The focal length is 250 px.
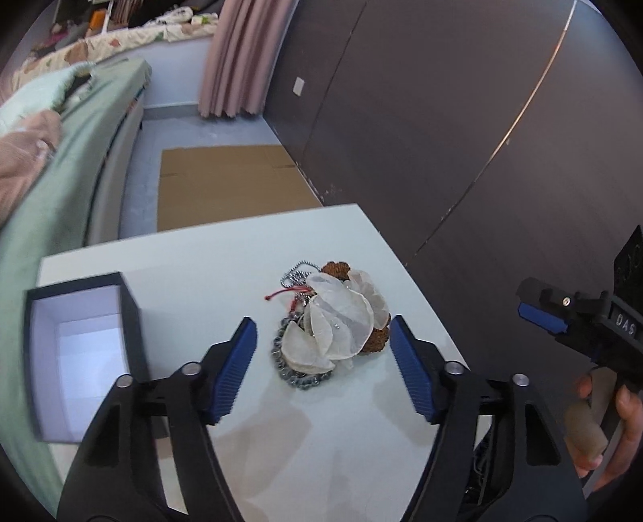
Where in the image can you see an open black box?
[76,357]

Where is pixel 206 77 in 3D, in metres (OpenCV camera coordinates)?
(-0.661, -1.032, 1.016)

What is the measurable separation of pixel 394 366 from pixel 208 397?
8.13 inches

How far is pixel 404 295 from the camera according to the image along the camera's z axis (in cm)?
28.5

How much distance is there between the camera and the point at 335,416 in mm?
179

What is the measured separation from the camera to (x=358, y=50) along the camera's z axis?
0.698 metres

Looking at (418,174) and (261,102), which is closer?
(418,174)

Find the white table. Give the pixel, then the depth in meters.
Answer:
(225, 256), 0.242 meters

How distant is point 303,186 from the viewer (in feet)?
3.723

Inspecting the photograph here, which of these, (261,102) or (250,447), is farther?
(261,102)

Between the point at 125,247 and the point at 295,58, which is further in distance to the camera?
the point at 295,58

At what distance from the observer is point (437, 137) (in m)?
0.565

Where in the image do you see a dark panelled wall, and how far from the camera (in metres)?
[442,121], 0.536 metres

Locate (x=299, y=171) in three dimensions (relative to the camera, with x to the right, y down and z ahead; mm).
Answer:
(-116, -440, 1205)

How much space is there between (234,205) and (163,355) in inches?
32.92

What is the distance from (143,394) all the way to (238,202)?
3.143 feet

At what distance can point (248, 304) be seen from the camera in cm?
21.9

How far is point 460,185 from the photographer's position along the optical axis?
54.5 centimetres

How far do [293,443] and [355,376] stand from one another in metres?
0.084

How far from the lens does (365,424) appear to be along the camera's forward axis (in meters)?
0.180
